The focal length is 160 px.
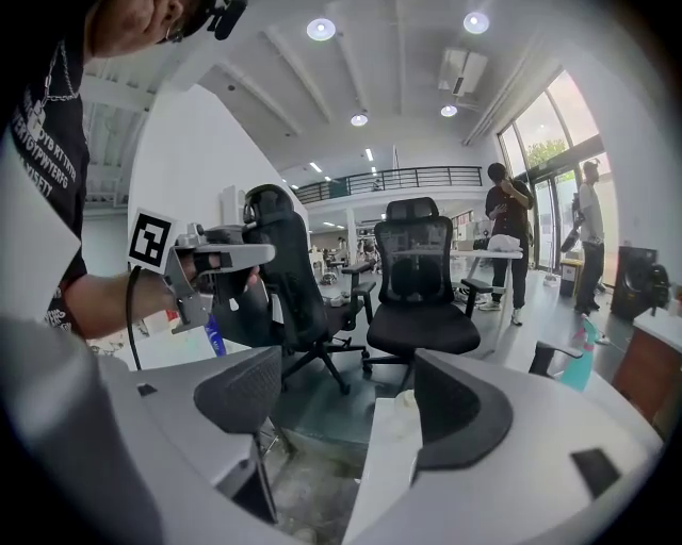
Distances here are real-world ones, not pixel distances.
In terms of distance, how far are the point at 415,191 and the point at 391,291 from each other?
5.437m

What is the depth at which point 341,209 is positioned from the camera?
19.405ft

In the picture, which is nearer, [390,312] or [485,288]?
[485,288]

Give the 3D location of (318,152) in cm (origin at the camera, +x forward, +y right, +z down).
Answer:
(564.9, -100.0, -485.7)

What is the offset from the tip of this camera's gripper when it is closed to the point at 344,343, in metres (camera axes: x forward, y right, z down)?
(0.816, 0.019, 0.379)

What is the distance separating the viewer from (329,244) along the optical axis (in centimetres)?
678.8

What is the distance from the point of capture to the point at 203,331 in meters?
0.555

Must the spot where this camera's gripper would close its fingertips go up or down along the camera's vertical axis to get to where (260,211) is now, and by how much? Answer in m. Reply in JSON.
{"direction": "up", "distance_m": 0.324}

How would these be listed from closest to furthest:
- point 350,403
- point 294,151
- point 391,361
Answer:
point 350,403
point 391,361
point 294,151

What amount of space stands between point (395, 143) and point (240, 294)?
290.28 inches

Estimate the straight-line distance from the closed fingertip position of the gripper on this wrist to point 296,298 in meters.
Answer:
0.712

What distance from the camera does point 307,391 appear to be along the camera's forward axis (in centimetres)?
85.5

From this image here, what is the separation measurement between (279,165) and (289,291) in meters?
7.511

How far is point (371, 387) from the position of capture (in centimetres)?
85.1

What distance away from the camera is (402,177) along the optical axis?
533.0cm

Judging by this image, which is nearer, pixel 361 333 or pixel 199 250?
pixel 199 250

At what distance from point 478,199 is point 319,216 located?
607.7 centimetres

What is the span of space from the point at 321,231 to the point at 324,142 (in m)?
3.703

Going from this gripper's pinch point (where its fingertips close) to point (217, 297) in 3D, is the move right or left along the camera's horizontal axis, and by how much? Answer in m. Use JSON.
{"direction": "left", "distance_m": 0.174}

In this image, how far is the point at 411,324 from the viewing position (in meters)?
0.740

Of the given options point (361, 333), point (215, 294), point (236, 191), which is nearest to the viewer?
point (215, 294)

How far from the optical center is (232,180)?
207.9 centimetres

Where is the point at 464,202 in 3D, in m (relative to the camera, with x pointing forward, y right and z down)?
(4.803, 4.434, -2.526)

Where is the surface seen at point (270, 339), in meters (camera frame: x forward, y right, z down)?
(1.052, -0.521, 0.485)

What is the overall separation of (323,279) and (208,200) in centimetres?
309.2

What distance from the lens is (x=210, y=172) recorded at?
1.656m

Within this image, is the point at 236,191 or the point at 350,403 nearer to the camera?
the point at 350,403
